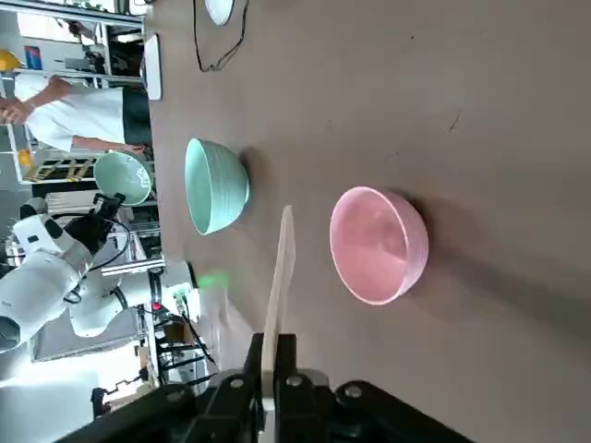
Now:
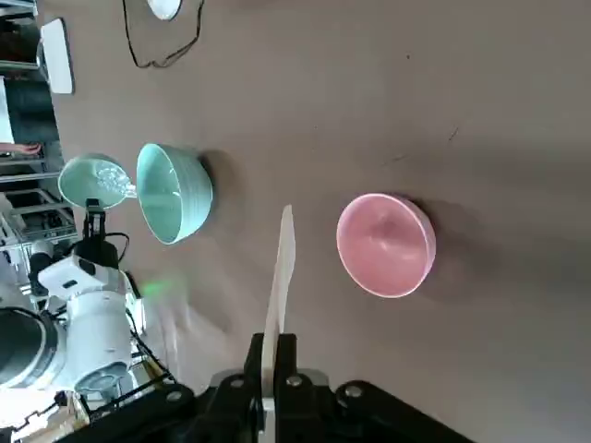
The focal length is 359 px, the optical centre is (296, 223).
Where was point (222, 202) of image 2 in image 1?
[255, 198]
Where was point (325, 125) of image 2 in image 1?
[335, 117]
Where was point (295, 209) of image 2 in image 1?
[309, 206]
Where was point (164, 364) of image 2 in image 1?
[211, 353]
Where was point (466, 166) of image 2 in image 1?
[463, 159]
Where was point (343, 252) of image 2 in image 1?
[334, 251]
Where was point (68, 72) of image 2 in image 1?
[159, 80]
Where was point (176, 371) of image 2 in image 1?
[219, 363]
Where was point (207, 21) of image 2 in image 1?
[249, 23]
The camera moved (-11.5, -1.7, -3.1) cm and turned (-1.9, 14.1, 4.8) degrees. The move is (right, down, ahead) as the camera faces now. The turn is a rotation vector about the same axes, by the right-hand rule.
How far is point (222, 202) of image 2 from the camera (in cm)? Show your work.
In image 1: (255, 198)
Lens distortion: small
Corrected for the turn = (255, 198) rotated by (1.9, -14.1, -4.8) degrees = (158, 192)
Shift in x = 158 - 222 = -64 px
Pixels from centre = 158 - 296 = -138 px
Depth = (focal length × move right - pixels from centre × move ahead) / shift = (359 × (-11.5) - (-138) × (-3.1)) / (-64) = (-4128.5 - 427.8) / (-64) = -4556.3 / (-64) = 71.2 cm
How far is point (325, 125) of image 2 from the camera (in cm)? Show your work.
In image 1: (335, 117)
Lens distortion: small
Corrected for the turn = (335, 117) rotated by (1.9, -14.1, -4.8) degrees = (236, 104)
Shift in x = 236 - 325 = -89 px
Pixels from centre = 236 - 296 = -60 px
Depth = (focal length × move right - pixels from centre × move ahead) / shift = (359 × (-11.5) - (-60) × (-3.1)) / (-89) = (-4128.5 - 186) / (-89) = -4314.5 / (-89) = 48.5 cm
